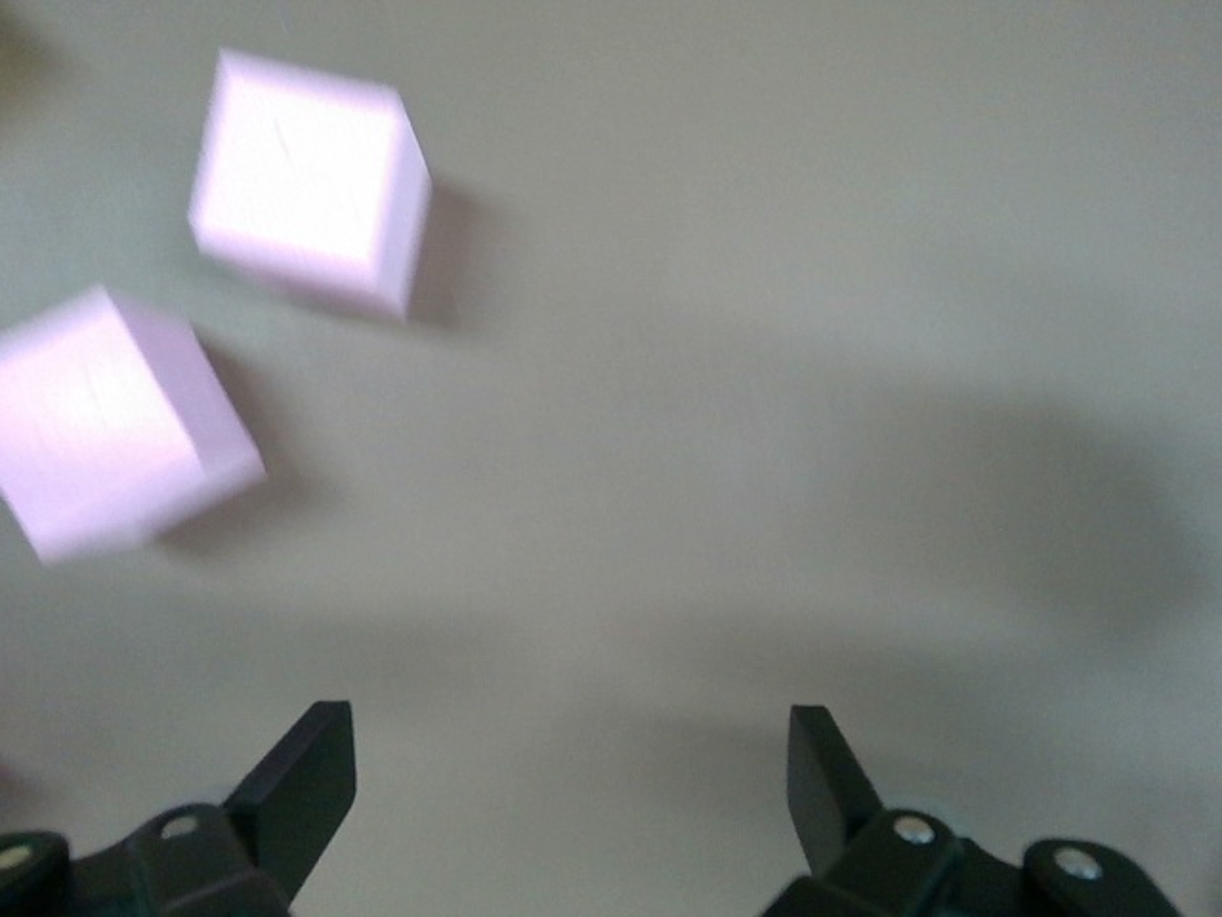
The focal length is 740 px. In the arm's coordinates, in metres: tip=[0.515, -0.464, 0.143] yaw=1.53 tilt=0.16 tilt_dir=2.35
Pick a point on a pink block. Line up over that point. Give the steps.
Pink block: pixel (125, 438)
Spot straight below the gripper: (555, 625)
Offset right in the picture ~ -0.139 m
Offset up in the picture ~ 0.076 m
Picture right, in the arm's axes = (cos(yaw), sin(yaw)) = (cos(1.53), sin(1.53)) = (0.041, 0.999)
Picture up, in the arm's axes = (-sin(yaw), cos(yaw)) = (-0.999, 0.041)
Move = offset right * picture right + offset up * picture up = -0.139 * (0.041, 0.999) + 0.076 * (-0.999, 0.041) = (-0.082, -0.136) m
New position = tip + move = (0.515, -0.464) + (-0.082, -0.136) = (0.433, -0.600) m
Distance to move = sqrt((-0.082)**2 + (-0.136)**2) = 0.159 m
Lined up already (within 0.02 m)? 0.159 >= 0.02, so no
